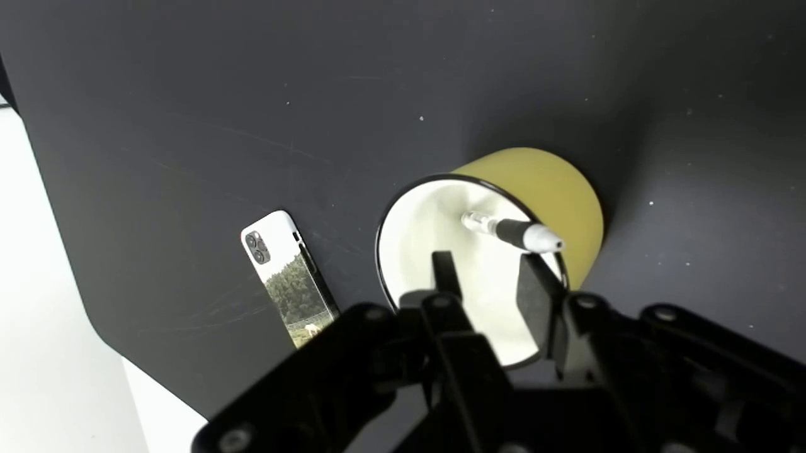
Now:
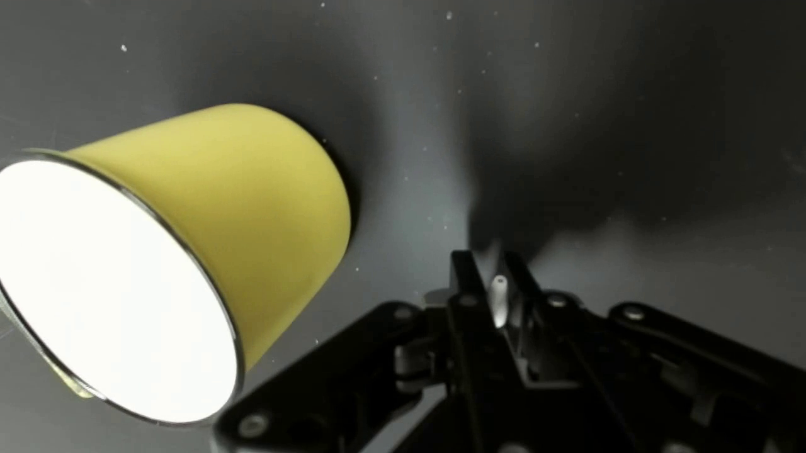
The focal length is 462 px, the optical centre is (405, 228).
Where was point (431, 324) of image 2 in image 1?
on the gripper
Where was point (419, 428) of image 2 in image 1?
on the gripper
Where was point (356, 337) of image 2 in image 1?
on the gripper
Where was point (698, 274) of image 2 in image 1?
out of view
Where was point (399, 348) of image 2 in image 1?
on the gripper
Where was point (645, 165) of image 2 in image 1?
out of view
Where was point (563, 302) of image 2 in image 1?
on the gripper
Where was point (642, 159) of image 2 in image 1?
out of view
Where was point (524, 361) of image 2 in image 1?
on the gripper
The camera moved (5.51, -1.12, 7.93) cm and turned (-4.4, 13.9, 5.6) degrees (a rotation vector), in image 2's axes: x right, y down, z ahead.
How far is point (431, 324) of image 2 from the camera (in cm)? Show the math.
Match in image 1: it moves with the camera, so can't triangulate
Estimated depth: about 12.5 cm
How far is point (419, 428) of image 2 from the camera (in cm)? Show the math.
Match in image 1: it moves with the camera, so can't triangulate
Estimated depth: about 8.6 cm
